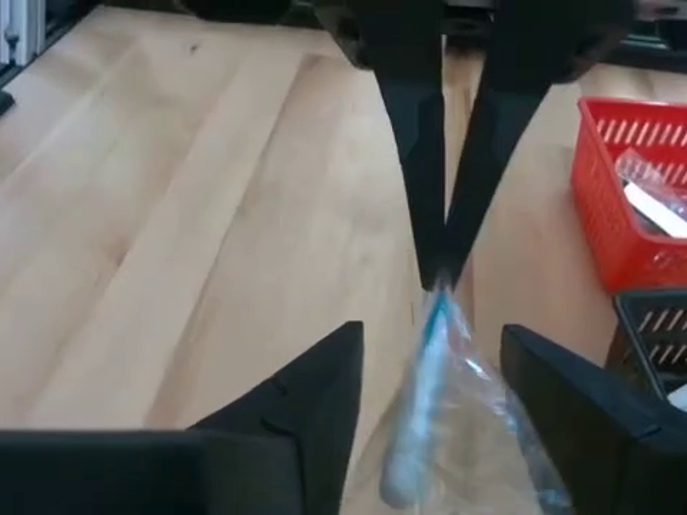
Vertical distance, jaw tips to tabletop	10.2 cm.
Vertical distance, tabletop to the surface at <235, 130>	0.0 cm.
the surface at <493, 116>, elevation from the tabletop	13.2 cm.
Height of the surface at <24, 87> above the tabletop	0.0 cm.
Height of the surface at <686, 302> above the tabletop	4.9 cm.
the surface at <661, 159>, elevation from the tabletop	2.3 cm.
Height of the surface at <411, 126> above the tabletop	12.6 cm.
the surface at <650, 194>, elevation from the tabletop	2.3 cm.
